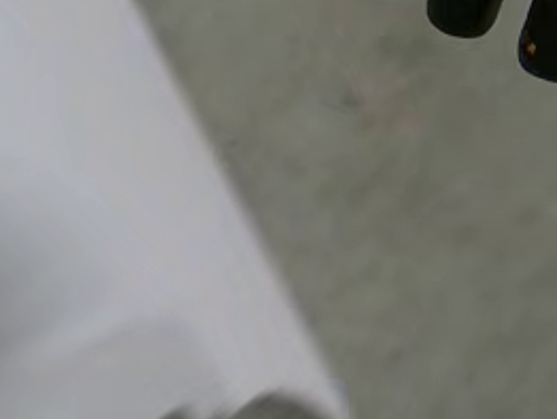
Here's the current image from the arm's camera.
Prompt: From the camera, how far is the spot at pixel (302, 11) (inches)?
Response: Somewhere near 23.4 in.

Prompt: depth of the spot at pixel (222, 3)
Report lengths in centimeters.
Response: Maybe 60.4 cm.

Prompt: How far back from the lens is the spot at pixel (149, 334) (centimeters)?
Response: I'd say 41.6 cm.

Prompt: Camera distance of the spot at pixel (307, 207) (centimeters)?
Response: 62.6 cm, roughly.

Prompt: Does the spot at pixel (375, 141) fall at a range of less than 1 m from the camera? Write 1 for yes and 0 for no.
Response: 1

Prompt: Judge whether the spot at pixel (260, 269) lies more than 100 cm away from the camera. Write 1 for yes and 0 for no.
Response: 0

